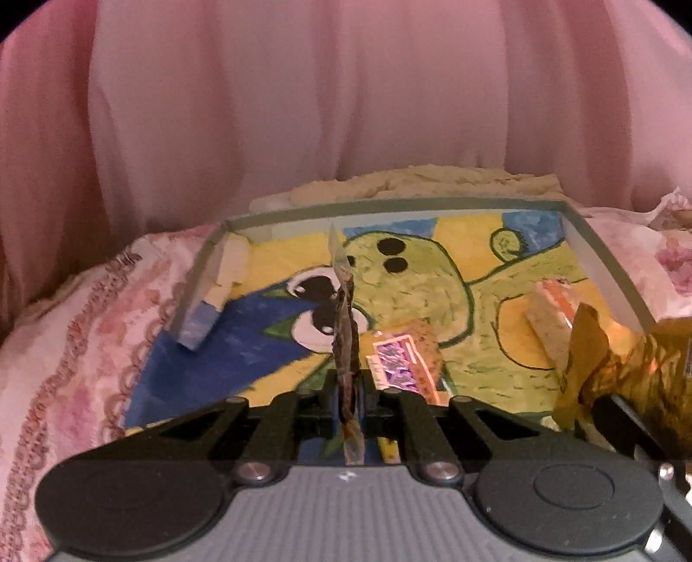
Checking: how far is point [404, 261] from my camera right now?
Answer: 26.6 cm
Can you tell how far point [561, 269] is from the camera?
Answer: 24.1 cm
What's the camera's distance to point [109, 299]?
Answer: 30.0 cm
